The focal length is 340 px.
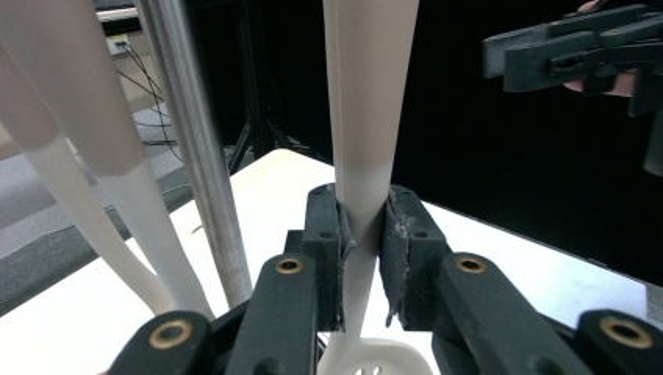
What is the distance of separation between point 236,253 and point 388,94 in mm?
144

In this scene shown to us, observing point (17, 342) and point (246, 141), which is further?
point (246, 141)

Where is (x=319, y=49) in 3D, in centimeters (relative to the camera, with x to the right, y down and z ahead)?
(-3.5, -49.3, 121.0)

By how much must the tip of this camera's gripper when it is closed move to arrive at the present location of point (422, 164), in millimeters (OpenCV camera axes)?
(309, -82, 1048)

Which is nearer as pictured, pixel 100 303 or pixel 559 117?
pixel 100 303

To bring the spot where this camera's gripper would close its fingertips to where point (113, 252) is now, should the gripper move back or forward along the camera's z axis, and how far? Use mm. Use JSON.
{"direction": "forward", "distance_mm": 44}

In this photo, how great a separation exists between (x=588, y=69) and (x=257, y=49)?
1278mm

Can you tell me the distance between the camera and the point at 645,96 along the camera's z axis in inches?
7.44

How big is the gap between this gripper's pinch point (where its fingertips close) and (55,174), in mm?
116

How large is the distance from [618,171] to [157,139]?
202.0 cm

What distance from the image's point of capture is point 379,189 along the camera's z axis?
0.256 ft

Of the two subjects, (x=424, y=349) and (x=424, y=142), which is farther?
(x=424, y=142)

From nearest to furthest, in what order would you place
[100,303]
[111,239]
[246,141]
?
[111,239]
[100,303]
[246,141]

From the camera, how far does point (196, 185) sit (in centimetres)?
14.8

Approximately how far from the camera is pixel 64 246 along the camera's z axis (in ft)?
4.24

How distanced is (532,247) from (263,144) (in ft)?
4.06

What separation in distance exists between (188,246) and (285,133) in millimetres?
1107

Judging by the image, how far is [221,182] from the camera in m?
0.15

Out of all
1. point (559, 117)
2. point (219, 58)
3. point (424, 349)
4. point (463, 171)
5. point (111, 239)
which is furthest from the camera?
point (219, 58)

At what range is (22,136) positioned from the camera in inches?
4.60

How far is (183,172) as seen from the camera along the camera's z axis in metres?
1.67

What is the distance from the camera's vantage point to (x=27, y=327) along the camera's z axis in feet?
1.20

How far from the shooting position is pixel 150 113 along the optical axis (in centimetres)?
214.2

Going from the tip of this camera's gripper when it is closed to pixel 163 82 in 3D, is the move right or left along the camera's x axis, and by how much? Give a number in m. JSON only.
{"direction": "left", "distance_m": 0.070}

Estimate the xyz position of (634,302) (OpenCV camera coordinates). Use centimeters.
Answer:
(33.3, 12.7, 36.8)

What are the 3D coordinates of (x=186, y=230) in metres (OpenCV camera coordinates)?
(-0.205, 0.063, 0.486)

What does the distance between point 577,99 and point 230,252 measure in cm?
97.4
